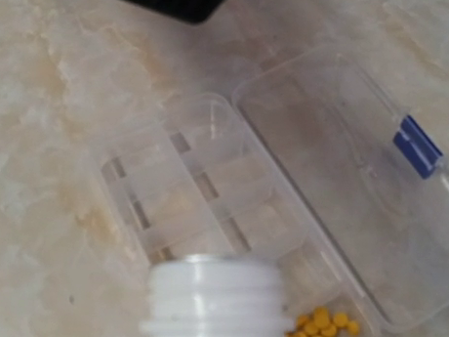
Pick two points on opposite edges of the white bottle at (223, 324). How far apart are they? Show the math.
Physical size ≈ 2.7 cm
Endpoints: (142, 324), (292, 324)
Apparent size = 292 − 142 = 150 px
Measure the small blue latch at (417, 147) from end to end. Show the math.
Physical size ≈ 2.4 cm
Endpoints: (400, 127), (435, 168)
Apparent size = √((435 − 400)² + (168 − 127)²) = 54 px
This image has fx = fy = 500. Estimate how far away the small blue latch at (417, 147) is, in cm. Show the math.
Depth = focal length × physical size / apparent size = 500 × 2.4 / 54 = 22.2 cm
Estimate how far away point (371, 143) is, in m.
0.229
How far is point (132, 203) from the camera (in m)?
0.210
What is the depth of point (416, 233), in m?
0.203
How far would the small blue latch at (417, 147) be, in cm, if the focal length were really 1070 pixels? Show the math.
Depth = focal length × physical size / apparent size = 1070 × 2.4 / 54 = 47.6 cm
